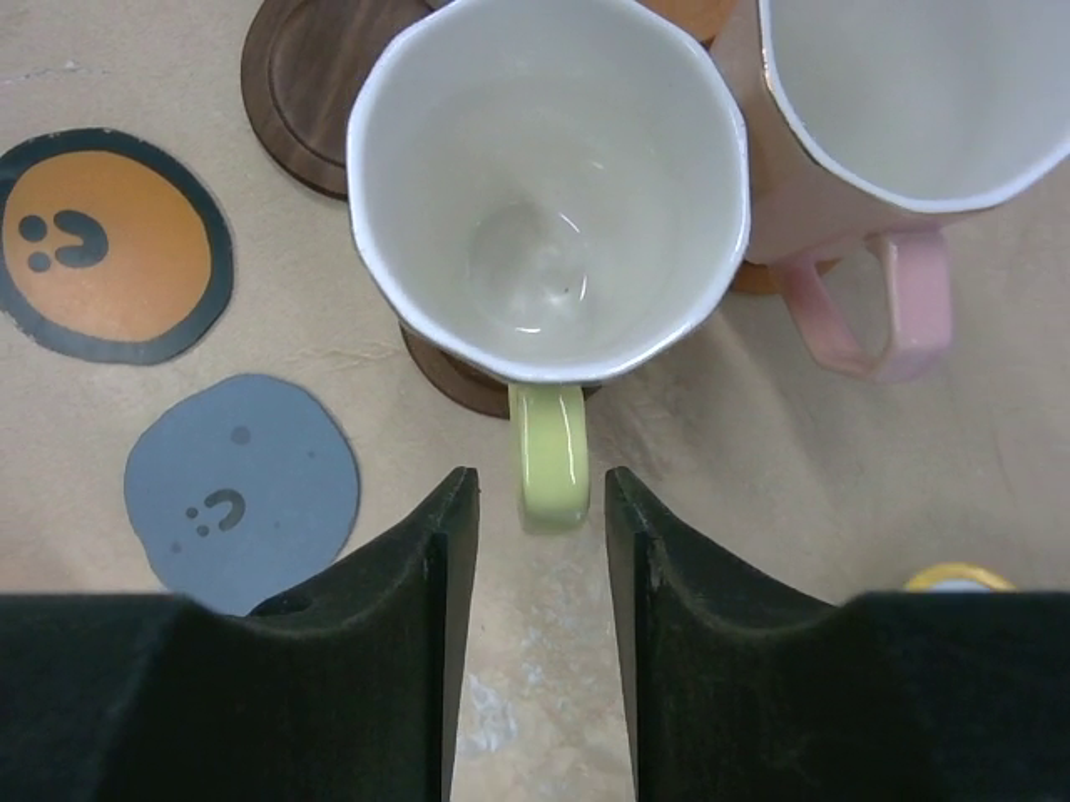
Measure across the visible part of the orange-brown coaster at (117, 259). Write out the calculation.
Physical span ≈ 8.4 cm
Opposite edges: (117, 132), (117, 361)
Span in pixels = 361 − 132 = 229 px
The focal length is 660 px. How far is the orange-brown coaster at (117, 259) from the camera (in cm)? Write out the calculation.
Depth = focal length × physical span ÷ span in pixels = 660 × 8.4 ÷ 229 = 24.2 cm
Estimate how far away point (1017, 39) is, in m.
0.160
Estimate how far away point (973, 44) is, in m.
0.170
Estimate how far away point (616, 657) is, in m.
0.256
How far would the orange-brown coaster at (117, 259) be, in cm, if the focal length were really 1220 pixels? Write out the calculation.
Depth = focal length × physical span ÷ span in pixels = 1220 × 8.4 ÷ 229 = 44.8 cm
